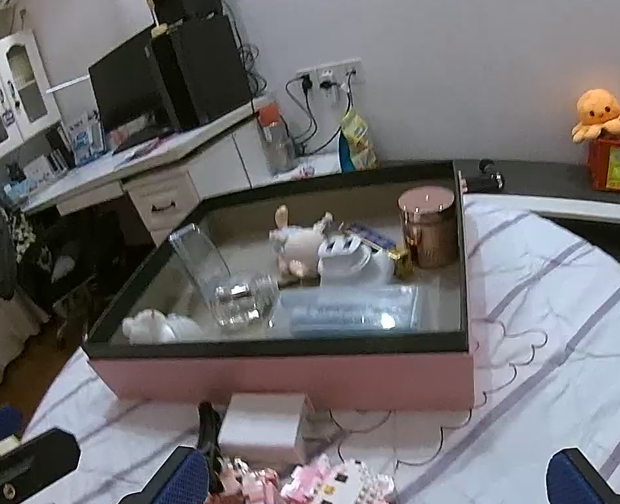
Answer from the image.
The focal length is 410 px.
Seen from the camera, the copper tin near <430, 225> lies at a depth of 0.296 metres.
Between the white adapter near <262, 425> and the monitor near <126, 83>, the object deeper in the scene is the monitor.
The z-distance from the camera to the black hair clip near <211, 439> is 0.220 metres.
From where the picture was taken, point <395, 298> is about 0.206 metres away.
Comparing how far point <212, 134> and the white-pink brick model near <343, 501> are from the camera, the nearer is the white-pink brick model near <343, 501>.
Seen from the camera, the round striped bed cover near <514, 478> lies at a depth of 0.155 metres.
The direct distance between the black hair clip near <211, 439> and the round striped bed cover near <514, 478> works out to 0.172 metres.
